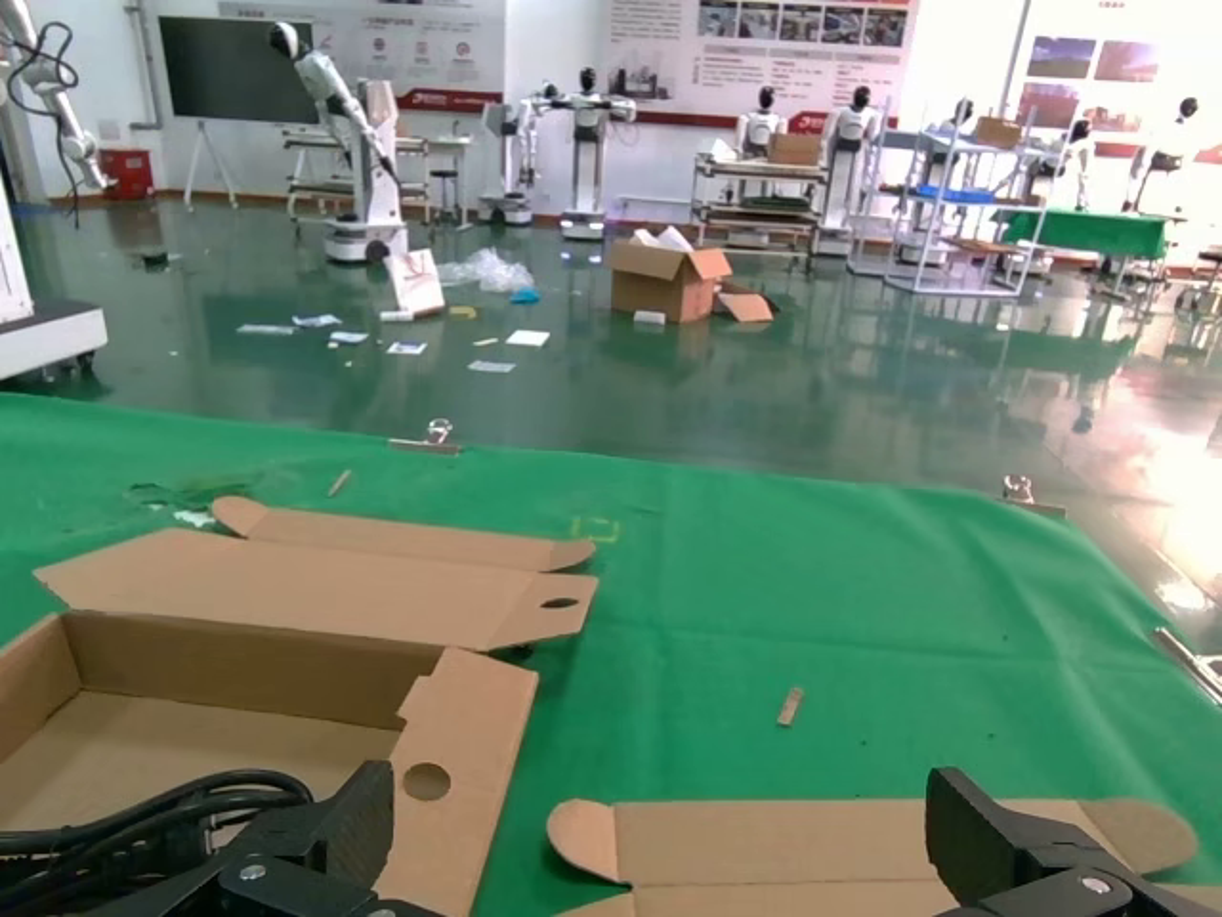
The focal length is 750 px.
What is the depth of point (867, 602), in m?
0.547
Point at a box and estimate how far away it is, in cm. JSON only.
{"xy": [663, 281], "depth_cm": 401.1}
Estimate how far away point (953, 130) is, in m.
4.653
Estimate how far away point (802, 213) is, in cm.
529.6
